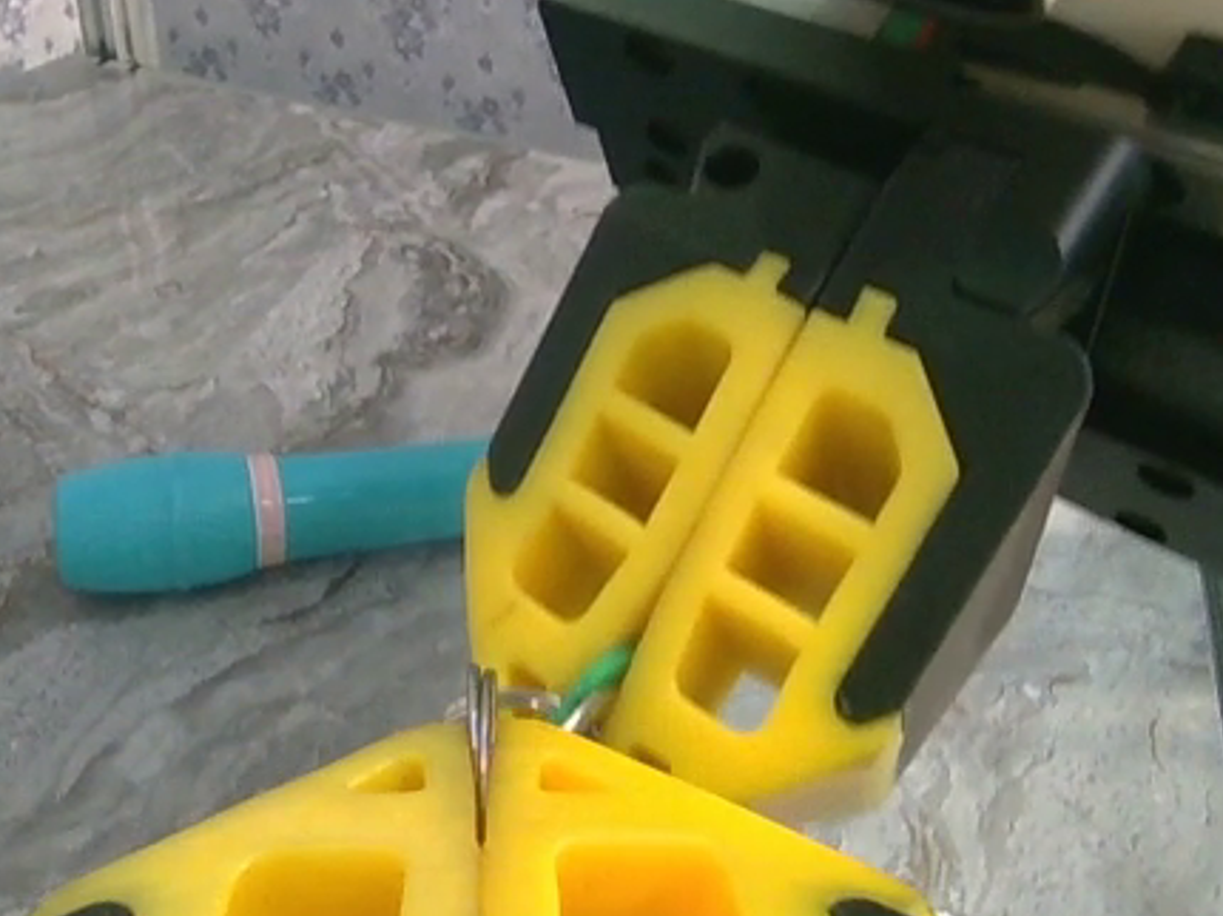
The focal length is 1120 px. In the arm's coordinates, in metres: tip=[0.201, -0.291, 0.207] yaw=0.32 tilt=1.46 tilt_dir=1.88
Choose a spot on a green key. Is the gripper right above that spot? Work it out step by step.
Green key: pixel (593, 675)
Spot straight below the gripper: below the image
Offset right in the image ≈ 0.013 m
Offset up in the image ≈ 0.020 m
Image right, in the arm's axes = (cos(yaw), sin(yaw)) = (cos(0.32), sin(0.32)) = (0.949, 0.315)
Image up, in the arm's axes = (-sin(yaw), cos(yaw)) = (-0.315, 0.949)
Move = offset right × image right + offset up × image up = 0.013 × (0.949, 0.315) + 0.020 × (-0.315, 0.949) = (0.006, 0.023) m
New position = tip + move = (0.201, -0.291) + (0.006, 0.023) = (0.207, -0.268) m
Length of the move = √(0.006² + 0.023²) = 0.024 m
Lined up (within 0.02 m)? 0.024 ≥ 0.02, so no
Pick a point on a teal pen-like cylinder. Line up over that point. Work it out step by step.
Teal pen-like cylinder: pixel (260, 516)
Spot straight below the gripper: below the image
Offset right in the image ≈ -0.063 m
Offset up in the image ≈ 0.215 m
Image right, in the arm's axes = (cos(yaw), sin(yaw)) = (cos(0.32), sin(0.32)) = (0.949, 0.315)
Image up, in the arm's axes = (-sin(yaw), cos(yaw)) = (-0.315, 0.949)
Move = offset right × image right + offset up × image up = -0.063 × (0.949, 0.315) + 0.215 × (-0.315, 0.949) = (-0.128, 0.184) m
New position = tip + move = (0.201, -0.291) + (-0.128, 0.184) = (0.073, -0.107) m
Length of the move = √((-0.128)² + 0.184²) = 0.224 m
Lined up already (within 0.02 m)? 0.224 ≥ 0.02, so no
